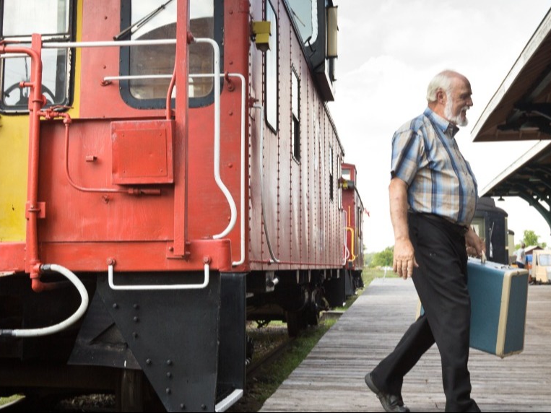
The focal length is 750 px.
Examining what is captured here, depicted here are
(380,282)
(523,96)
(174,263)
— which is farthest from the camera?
(380,282)

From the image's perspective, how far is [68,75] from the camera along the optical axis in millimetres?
3950

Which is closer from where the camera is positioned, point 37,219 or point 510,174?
point 37,219

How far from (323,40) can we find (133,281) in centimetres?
459

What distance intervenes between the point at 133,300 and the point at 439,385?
2.23 meters

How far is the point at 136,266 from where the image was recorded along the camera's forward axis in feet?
10.7

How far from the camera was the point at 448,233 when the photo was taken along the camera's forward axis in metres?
3.40

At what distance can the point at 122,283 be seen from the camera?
3.32m

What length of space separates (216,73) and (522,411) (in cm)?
231

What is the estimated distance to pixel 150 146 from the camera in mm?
3159

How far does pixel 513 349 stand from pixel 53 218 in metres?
2.20

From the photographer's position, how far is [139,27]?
13.0ft

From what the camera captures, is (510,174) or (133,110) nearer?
(133,110)

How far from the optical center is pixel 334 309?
1584 centimetres

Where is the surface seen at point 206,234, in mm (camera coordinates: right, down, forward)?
(-330, 134, 3628)

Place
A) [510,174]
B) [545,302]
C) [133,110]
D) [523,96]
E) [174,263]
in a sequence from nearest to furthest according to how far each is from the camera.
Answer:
1. [174,263]
2. [133,110]
3. [523,96]
4. [545,302]
5. [510,174]

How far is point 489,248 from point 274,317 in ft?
50.8

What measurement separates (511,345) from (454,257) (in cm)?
54

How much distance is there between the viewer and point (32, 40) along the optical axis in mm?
3133

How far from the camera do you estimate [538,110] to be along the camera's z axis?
11.8 m

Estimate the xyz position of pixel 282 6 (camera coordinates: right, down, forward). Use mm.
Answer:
(51, -1414, 5336)

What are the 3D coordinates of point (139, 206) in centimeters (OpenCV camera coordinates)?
(-60, 0, 331)

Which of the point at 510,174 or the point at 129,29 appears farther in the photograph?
the point at 510,174
